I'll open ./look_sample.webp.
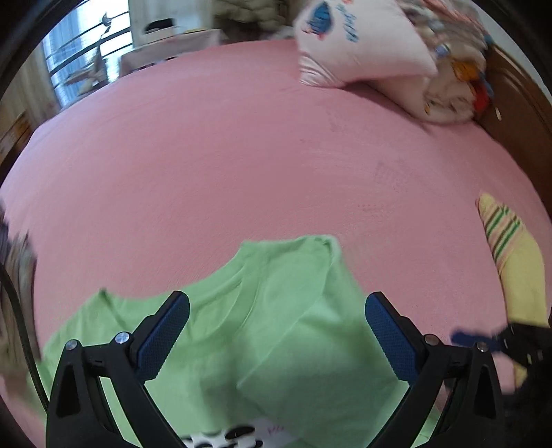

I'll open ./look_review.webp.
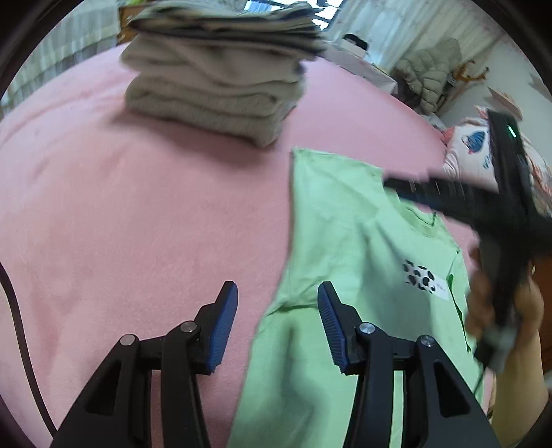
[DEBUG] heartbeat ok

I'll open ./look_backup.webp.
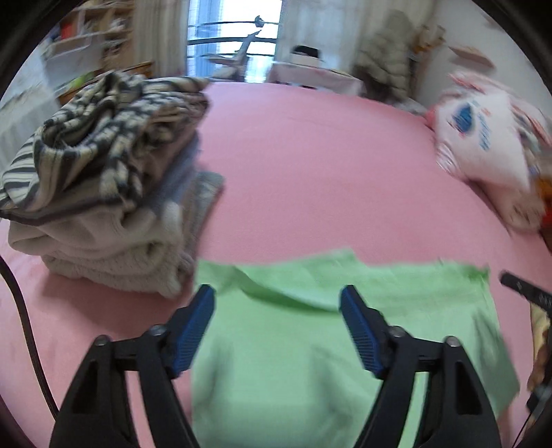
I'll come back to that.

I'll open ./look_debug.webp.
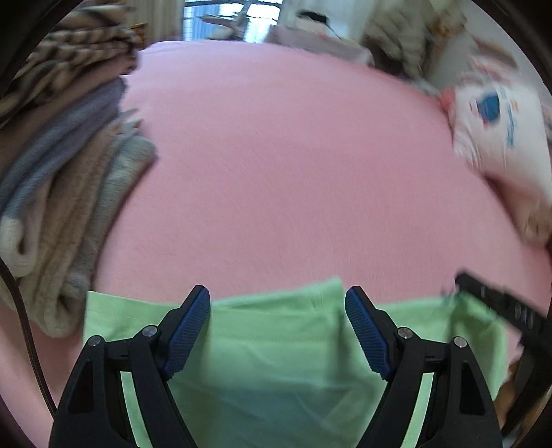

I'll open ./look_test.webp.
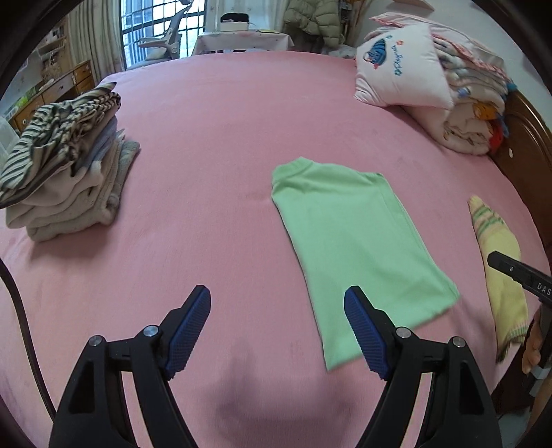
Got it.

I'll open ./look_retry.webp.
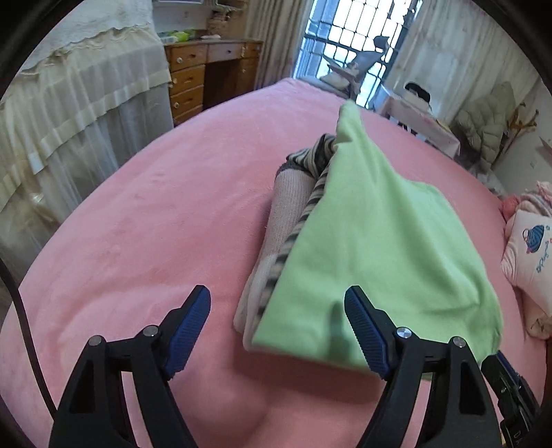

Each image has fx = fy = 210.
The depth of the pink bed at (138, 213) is 27.2 centimetres.
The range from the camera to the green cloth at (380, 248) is 13.7 centimetres.
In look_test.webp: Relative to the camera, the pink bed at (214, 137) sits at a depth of 37.6 centimetres.
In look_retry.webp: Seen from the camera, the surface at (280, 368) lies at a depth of 20.6 centimetres.
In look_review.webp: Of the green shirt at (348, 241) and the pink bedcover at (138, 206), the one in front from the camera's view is the pink bedcover.
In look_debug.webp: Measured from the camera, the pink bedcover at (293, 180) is 17.2 centimetres away.
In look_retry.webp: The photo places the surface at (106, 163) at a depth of 66.1 centimetres.
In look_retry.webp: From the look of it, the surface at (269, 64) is 154.0 centimetres from the camera.
